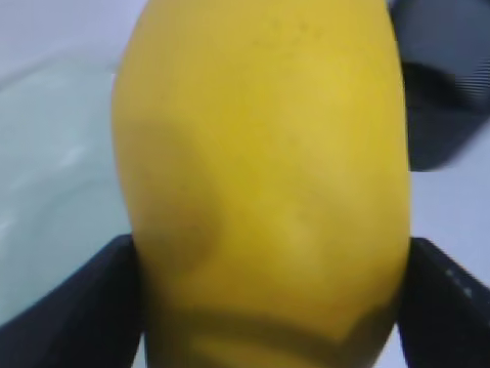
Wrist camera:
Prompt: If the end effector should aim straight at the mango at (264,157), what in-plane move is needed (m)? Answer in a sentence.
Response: To point right at the mango at (264,157), I need to shift 0.001 m left and 0.040 m up.

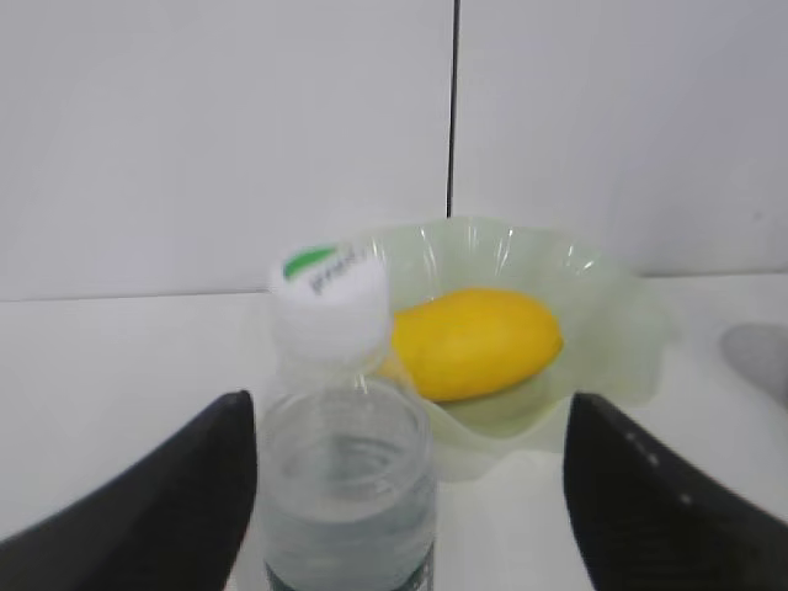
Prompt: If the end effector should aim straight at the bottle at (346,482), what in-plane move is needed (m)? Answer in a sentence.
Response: To point right at the bottle at (346,482), I need to shift 0.016 m left and 0.042 m down.

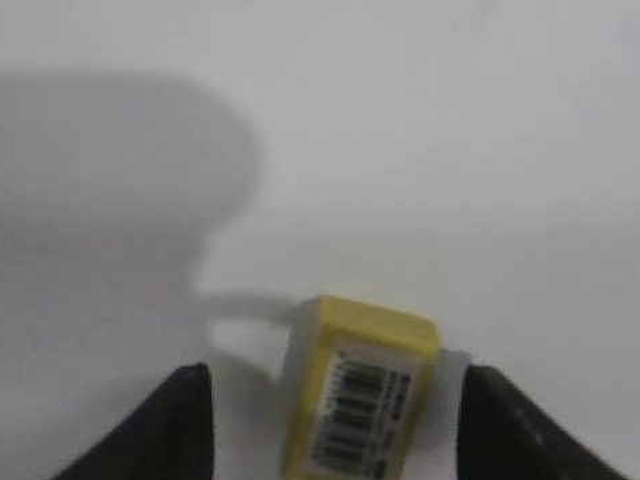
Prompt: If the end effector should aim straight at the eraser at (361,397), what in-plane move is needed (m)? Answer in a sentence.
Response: To point right at the eraser at (361,397), I need to shift 0.005 m right and 0.007 m up.

